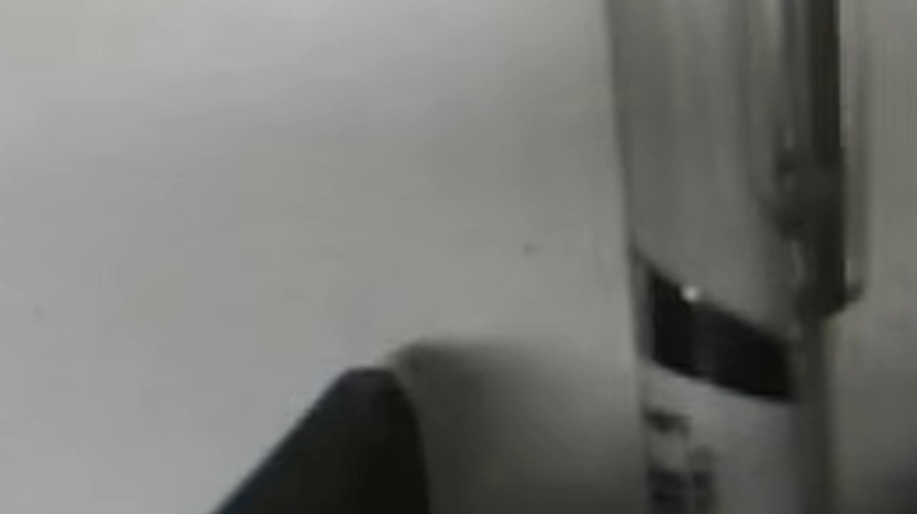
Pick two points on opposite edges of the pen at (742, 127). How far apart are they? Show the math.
Actual span ≈ 1.5 cm
Edges: (617, 137), (848, 119)
Span in pixels = sqrt((848 - 617)^2 + (137 - 119)^2) = 232 px
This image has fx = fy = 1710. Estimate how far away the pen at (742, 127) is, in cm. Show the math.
Distance from the camera = focal length * actual span / span in pixels = 1710 * 1.5 / 232 = 11.1 cm
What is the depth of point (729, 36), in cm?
11.1
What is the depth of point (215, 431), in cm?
12.3
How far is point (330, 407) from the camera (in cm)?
10.9
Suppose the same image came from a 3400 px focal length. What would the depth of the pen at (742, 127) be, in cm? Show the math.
Distance from the camera = focal length * actual span / span in pixels = 3400 * 1.5 / 232 = 22.0 cm
